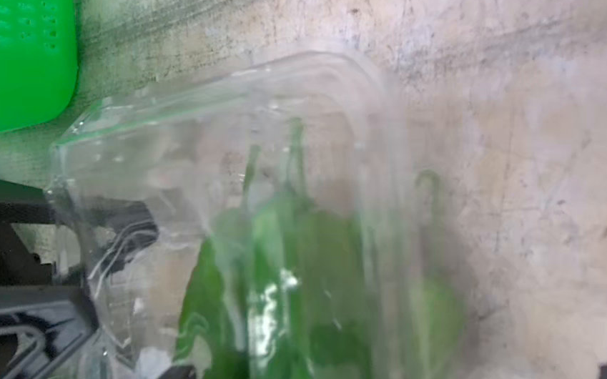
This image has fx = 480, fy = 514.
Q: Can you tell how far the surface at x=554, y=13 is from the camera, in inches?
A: Looks like 4.6 inches.
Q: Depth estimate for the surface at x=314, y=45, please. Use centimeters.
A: Close to 18.0 centimeters.
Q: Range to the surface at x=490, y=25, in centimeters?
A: 12.9 centimeters.
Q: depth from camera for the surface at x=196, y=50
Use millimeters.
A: Depth: 232 millimeters.
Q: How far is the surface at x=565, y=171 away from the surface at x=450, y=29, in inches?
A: Just about 2.1 inches.
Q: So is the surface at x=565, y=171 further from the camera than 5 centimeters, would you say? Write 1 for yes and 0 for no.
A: 1
